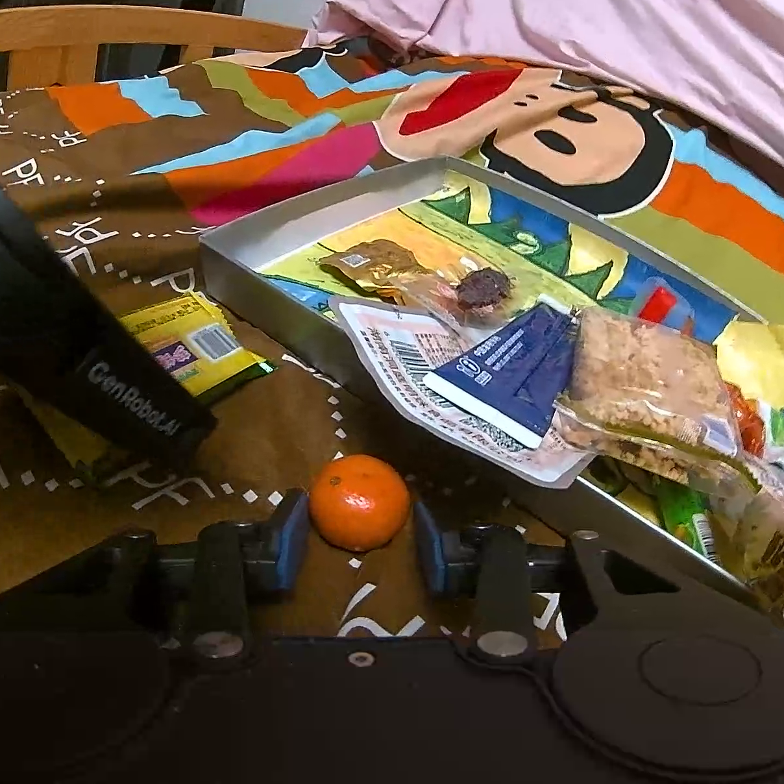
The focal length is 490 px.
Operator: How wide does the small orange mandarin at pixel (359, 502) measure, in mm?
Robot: 29
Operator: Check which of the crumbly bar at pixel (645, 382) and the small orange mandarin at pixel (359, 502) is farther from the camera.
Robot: crumbly bar
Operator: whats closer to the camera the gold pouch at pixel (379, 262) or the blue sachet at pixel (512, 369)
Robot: blue sachet
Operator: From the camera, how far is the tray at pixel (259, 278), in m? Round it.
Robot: 0.22
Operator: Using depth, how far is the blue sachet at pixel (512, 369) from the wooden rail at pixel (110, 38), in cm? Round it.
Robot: 64
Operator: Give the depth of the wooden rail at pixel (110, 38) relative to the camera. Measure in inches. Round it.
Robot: 17
